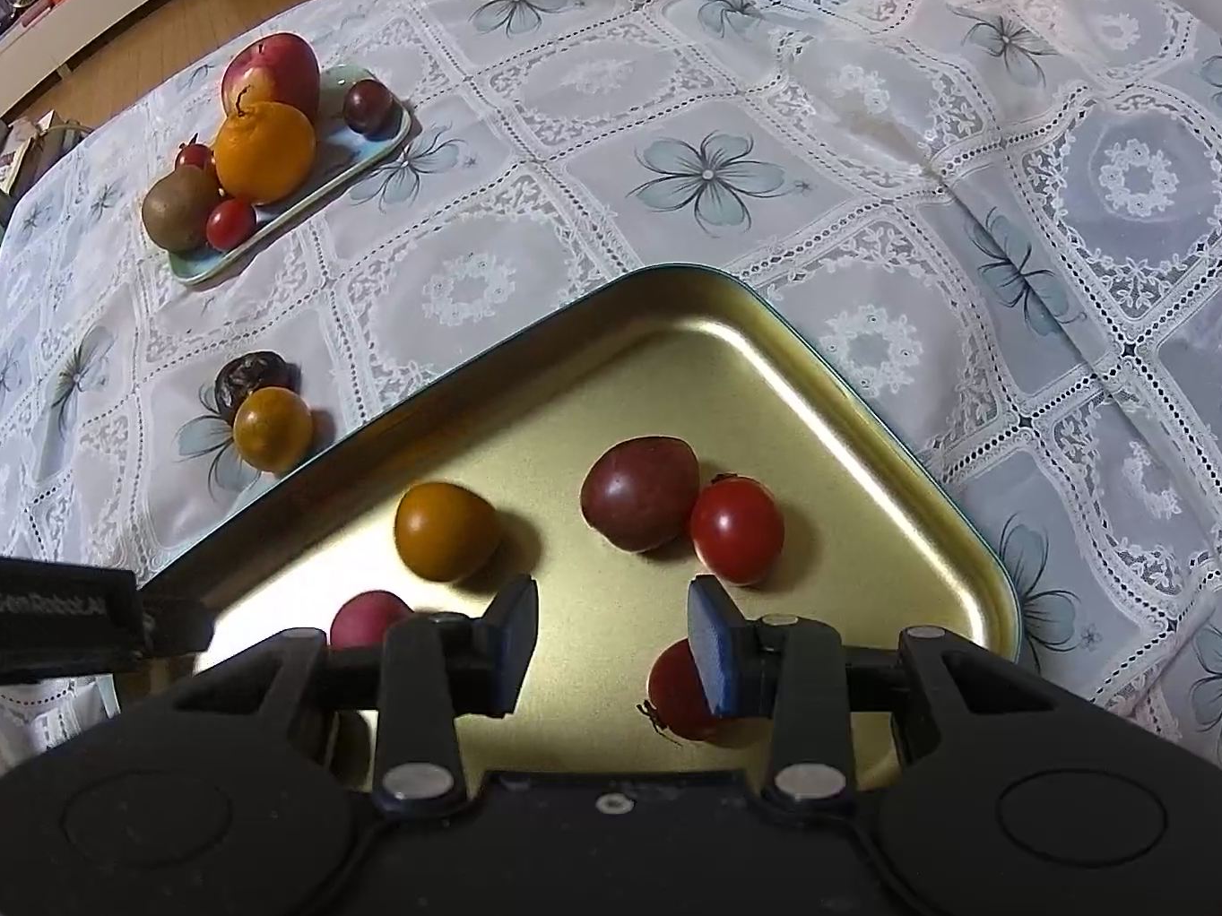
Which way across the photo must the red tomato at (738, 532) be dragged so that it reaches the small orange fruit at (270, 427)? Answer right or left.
left
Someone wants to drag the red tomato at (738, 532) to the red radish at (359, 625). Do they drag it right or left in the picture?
left
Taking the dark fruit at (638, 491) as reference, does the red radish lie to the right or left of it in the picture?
left
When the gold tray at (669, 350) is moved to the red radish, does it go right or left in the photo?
left
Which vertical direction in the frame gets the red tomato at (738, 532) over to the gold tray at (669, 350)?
up
